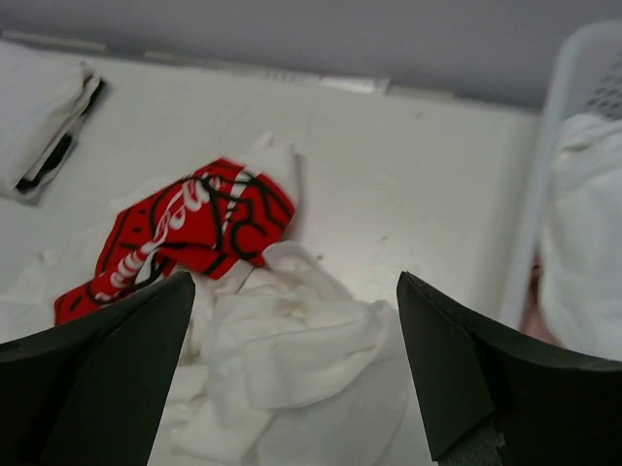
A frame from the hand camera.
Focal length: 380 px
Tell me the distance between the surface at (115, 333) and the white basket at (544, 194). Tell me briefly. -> About 321 millimeters.
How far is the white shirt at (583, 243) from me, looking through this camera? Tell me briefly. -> Roughly 270 millimeters from the viewpoint.
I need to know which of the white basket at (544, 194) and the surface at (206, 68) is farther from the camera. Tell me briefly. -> That's the surface at (206, 68).
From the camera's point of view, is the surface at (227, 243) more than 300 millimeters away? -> yes
